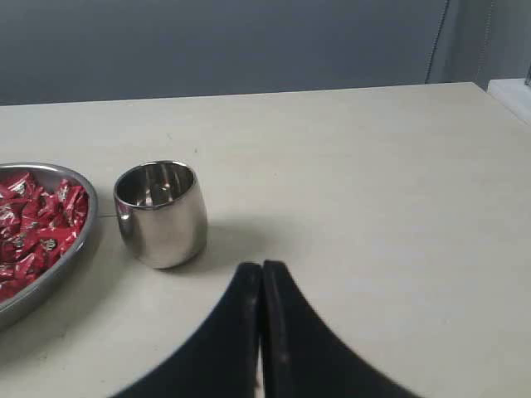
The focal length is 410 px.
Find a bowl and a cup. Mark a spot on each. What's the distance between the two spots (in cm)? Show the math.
Bowl: at (50, 286), depth ~ 31.9 cm
Cup: at (162, 215), depth ~ 31.6 cm
Offset across the image ~ 10.2 cm
Depth offset = 31.9 - 31.6 = 0.3 cm
Total distance = sqrt(offset across the image**2 + depth offset**2) = sqrt(10.2**2 + 0.3**2) = 10.2 cm
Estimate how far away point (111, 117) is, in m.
0.618
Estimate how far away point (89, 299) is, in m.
0.339
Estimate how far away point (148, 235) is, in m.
0.326
